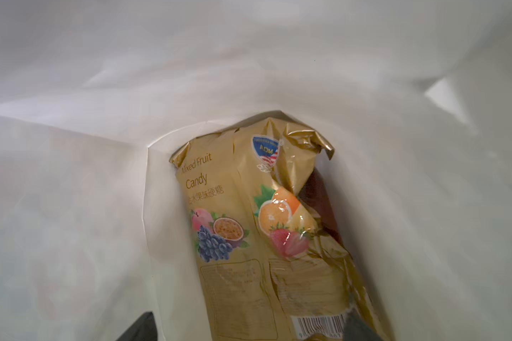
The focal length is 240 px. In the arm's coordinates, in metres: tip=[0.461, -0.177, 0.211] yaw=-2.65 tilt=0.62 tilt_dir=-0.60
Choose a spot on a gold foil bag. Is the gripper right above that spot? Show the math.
Gold foil bag: pixel (283, 286)
Spot straight below the gripper: (291, 258)
Gap right in the picture: about -0.010 m
Gap up in the picture: about -0.027 m
Picture right, in the arm's axes = (cos(yaw), sin(yaw)) = (cos(-2.65), sin(-2.65)) = (-0.882, -0.472)
Picture up, in the arm's axes = (-sin(yaw), cos(yaw)) = (0.472, -0.882)
Move = gap right * picture right + gap up * picture up = -0.010 * (-0.882, -0.472) + (-0.027) * (0.472, -0.882) = (-0.004, 0.029) m
New position = tip + move = (0.461, -0.177) + (-0.004, 0.029) = (0.457, -0.148) m
Length of the move = sqrt((-0.004)^2 + 0.029^2) = 0.029 m
Lined up (within 0.02 m)? 0.029 >= 0.02, so no
